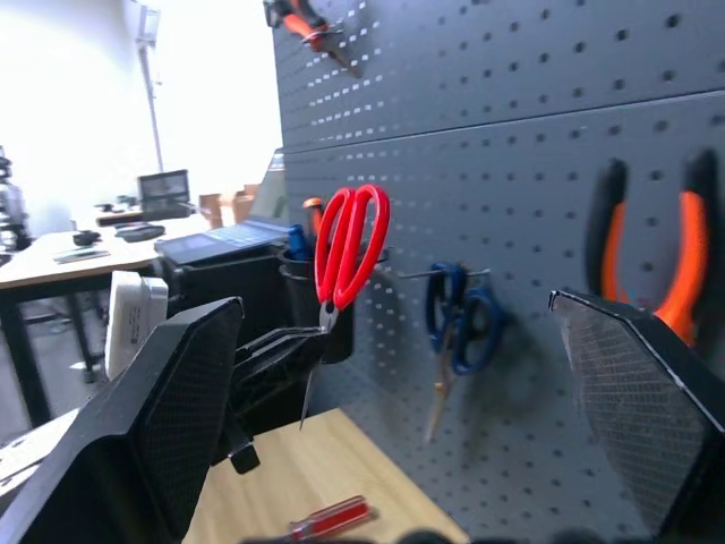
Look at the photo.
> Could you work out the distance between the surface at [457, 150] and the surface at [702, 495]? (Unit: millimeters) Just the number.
308
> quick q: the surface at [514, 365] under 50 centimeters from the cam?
yes
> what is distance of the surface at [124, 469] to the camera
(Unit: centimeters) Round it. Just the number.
6
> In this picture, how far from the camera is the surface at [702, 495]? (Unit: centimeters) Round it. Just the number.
6
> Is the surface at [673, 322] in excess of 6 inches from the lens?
yes
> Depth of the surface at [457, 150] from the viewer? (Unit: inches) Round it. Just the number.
13
